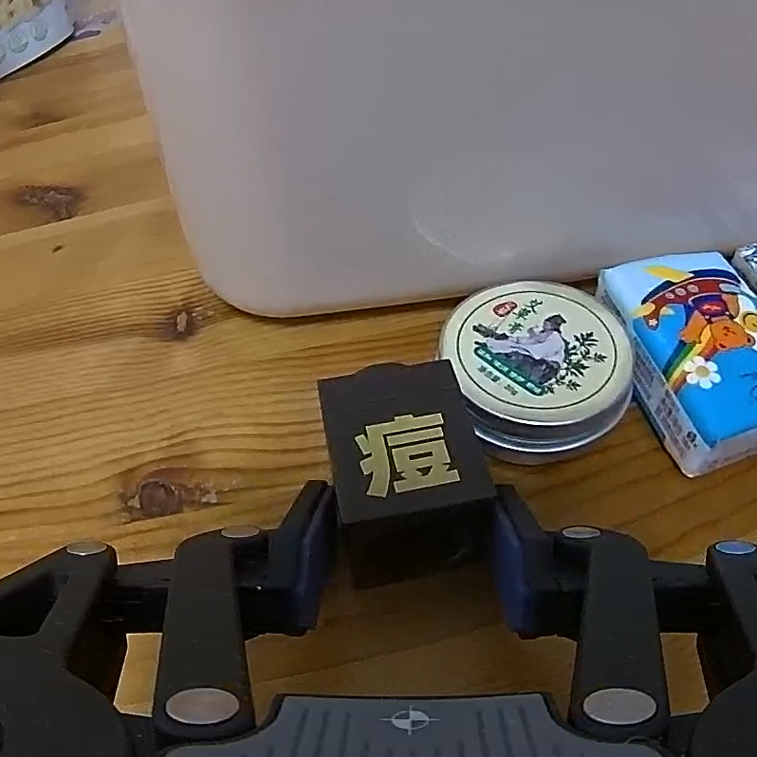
Input: Figure out the length of the dark small box seen at (405, 452). In millimeters, please.
Output: About 46 mm.
Input: How far back from the lens is the dark small box seen at (405, 452)? In millimeters, please.
Output: About 140 mm.
Input: would the dark small box seen at (405, 452) be more than 62 mm across
Write 1 for yes and 0 for no.
Output: 0
Input: Work out how far the round tin seen at (537, 358) is from the camera's viewpoint. In millimeters, please.
Output: About 181 mm.
